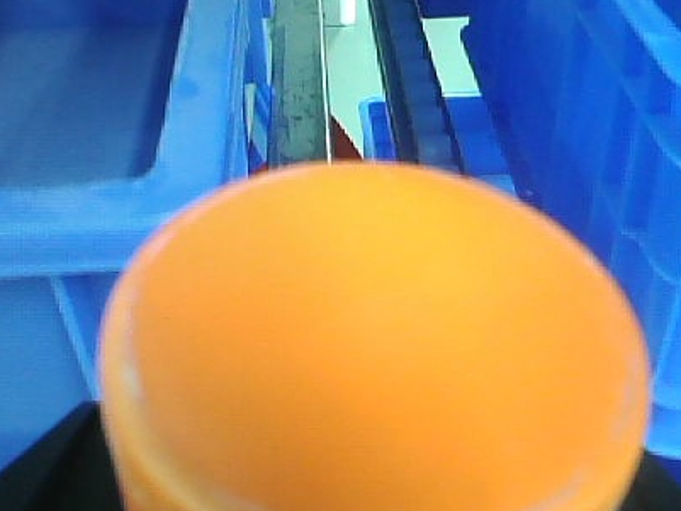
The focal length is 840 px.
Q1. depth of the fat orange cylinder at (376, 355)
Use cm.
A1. That's 7.4 centimeters.

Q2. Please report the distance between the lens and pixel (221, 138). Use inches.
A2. Around 8.6 inches.

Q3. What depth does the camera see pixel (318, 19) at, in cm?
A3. 59.6 centimeters from the camera.

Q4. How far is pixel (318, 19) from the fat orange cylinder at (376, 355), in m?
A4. ~0.553 meters

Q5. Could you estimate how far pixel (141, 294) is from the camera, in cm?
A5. It's roughly 7.7 centimeters from the lens.

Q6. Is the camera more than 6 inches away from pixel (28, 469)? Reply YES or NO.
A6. NO

